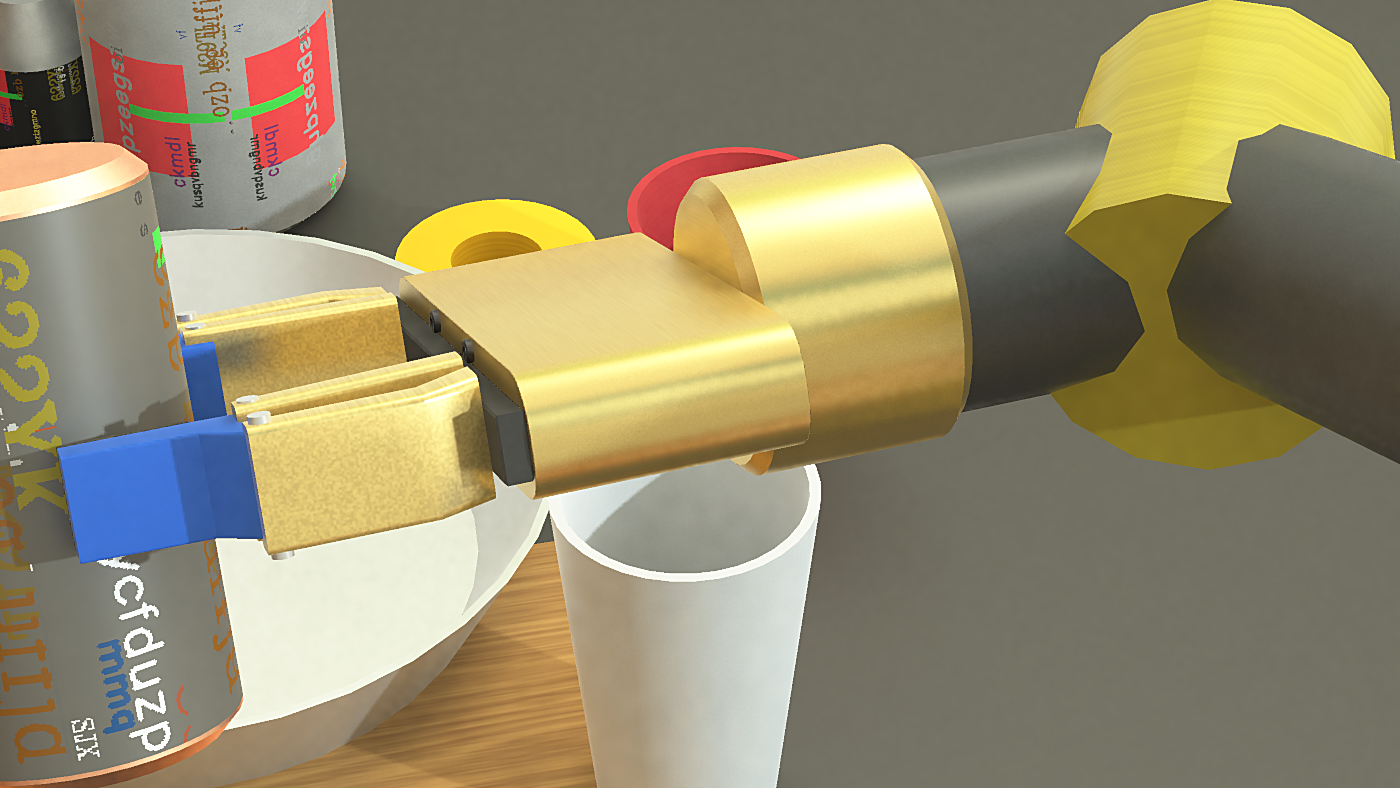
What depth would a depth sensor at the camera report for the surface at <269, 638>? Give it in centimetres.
about 96.5 cm
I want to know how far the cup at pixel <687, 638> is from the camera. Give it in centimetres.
about 83.7 cm
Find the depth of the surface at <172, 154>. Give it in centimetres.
about 110.0 cm
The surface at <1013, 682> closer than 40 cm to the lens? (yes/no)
no
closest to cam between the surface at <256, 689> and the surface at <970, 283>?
the surface at <970, 283>
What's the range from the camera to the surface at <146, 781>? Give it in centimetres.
about 90.9 cm
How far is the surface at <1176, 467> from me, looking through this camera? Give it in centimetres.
about 103.4 cm
